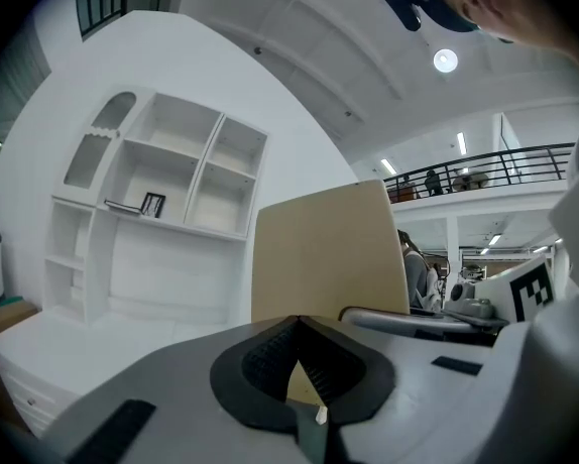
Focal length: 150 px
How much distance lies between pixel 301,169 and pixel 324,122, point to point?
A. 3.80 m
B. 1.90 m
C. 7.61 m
A
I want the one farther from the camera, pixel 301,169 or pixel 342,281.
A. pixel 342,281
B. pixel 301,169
B
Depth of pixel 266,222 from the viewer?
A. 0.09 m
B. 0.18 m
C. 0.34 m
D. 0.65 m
B
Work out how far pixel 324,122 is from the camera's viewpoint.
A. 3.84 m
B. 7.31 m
A
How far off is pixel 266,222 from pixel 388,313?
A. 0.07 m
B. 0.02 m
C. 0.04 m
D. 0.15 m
D
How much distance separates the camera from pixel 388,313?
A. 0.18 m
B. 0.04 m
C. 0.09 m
C
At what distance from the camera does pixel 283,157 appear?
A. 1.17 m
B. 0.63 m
A
